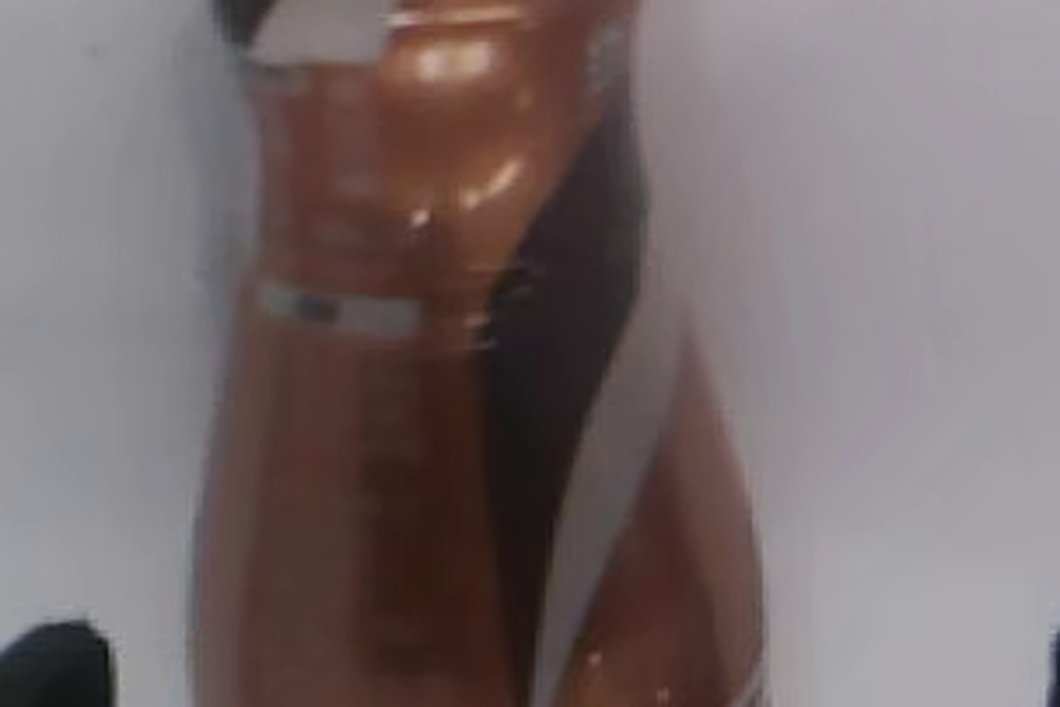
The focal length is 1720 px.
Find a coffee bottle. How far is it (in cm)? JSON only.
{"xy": [477, 663], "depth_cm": 14.3}
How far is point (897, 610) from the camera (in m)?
0.206
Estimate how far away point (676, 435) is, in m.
0.151
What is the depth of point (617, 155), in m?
0.146
